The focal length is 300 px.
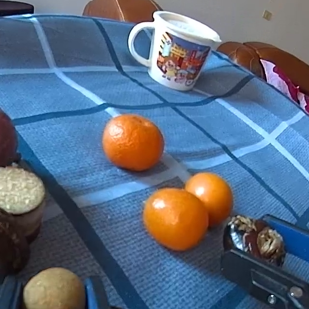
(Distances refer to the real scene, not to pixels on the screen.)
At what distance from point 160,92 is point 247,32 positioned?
265.9 centimetres

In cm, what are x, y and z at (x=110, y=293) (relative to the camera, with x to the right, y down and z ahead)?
(-2.0, 6.9, 13.5)

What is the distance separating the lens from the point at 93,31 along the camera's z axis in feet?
1.349

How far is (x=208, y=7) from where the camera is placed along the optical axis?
2.409 meters

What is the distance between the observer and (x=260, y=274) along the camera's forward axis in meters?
0.137

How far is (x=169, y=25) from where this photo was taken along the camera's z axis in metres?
0.377

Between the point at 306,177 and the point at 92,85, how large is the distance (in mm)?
291

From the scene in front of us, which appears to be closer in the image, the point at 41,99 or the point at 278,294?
the point at 278,294

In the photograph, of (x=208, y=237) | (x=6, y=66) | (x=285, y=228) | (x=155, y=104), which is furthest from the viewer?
(x=155, y=104)

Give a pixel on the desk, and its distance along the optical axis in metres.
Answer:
(231, 131), 0.380 metres

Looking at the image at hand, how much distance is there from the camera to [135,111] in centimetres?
31.9

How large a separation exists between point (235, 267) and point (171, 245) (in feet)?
0.133

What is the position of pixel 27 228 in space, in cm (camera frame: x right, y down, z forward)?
(-6.1, 3.6, 13.1)

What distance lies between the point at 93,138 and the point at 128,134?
1.80 inches

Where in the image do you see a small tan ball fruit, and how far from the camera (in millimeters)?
(53, 303), 89 millimeters

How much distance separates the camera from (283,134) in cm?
38.9

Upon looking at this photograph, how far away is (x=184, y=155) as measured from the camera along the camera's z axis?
0.890 feet

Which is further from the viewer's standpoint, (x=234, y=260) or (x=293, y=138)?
(x=293, y=138)

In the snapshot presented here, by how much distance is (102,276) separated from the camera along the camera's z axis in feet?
0.466
